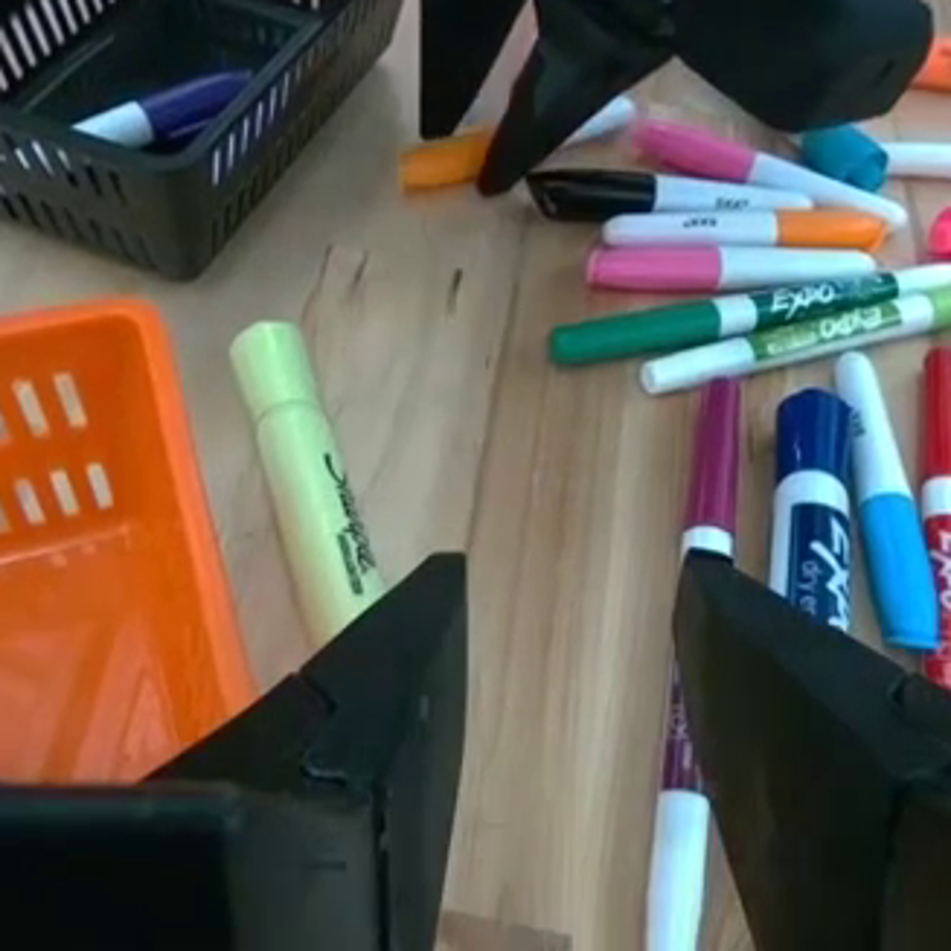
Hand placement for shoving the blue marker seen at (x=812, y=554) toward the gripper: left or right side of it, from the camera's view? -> Right.
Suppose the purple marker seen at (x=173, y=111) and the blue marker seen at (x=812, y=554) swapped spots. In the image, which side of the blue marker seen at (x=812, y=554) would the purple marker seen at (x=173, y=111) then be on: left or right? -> Right.
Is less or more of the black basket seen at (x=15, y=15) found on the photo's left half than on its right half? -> More.
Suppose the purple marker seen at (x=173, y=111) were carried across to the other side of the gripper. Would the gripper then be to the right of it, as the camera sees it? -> No.
